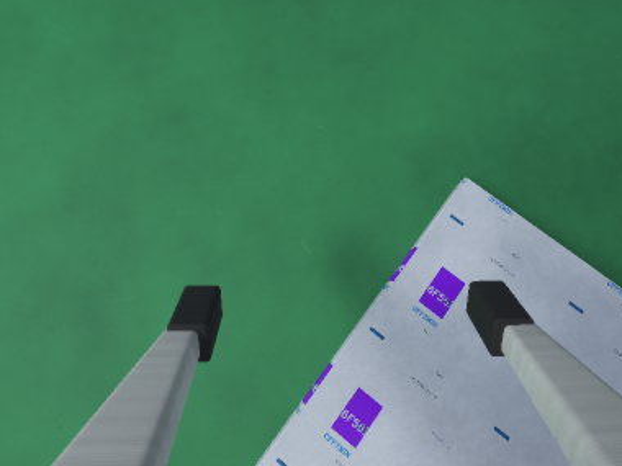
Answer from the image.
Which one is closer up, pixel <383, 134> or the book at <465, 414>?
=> the book at <465, 414>
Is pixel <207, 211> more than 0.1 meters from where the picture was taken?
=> yes
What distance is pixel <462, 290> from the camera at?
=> about 0.19 meters
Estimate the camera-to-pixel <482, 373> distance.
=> about 0.19 meters
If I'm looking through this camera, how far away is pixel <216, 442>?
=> about 0.19 meters
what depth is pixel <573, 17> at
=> about 0.23 meters
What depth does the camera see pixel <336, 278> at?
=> about 0.20 meters
